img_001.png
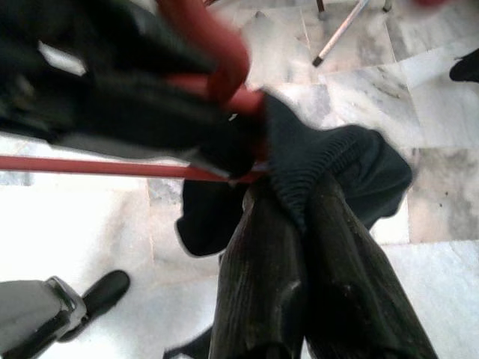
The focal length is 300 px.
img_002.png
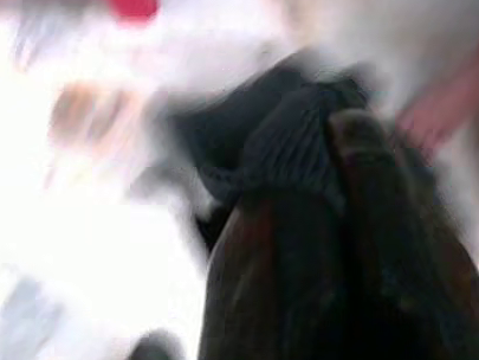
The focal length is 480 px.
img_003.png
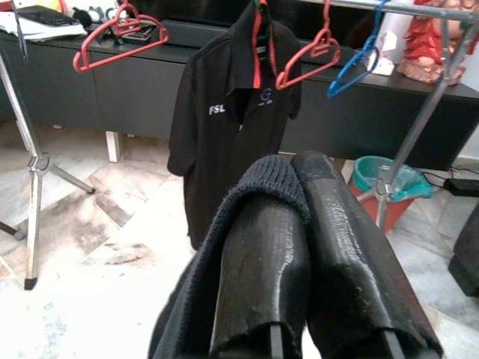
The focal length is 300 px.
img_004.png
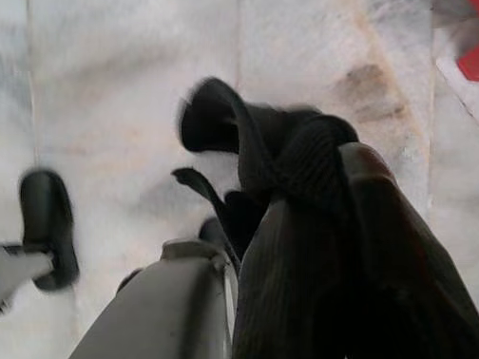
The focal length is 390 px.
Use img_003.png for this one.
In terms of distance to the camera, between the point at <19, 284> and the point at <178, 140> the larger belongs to the point at <19, 284>.
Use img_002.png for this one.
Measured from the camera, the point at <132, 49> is 29.0 inches away.
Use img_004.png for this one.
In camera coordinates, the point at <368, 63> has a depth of 24.2 inches.
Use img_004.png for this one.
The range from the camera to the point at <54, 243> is 23.9 inches.
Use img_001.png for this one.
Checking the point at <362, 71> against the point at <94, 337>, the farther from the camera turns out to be the point at <362, 71>.
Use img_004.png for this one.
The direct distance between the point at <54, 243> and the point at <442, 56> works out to 26.9 inches.
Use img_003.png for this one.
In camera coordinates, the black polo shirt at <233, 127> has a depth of 30.3 inches.
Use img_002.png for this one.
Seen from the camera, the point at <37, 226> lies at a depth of 27.3 inches.
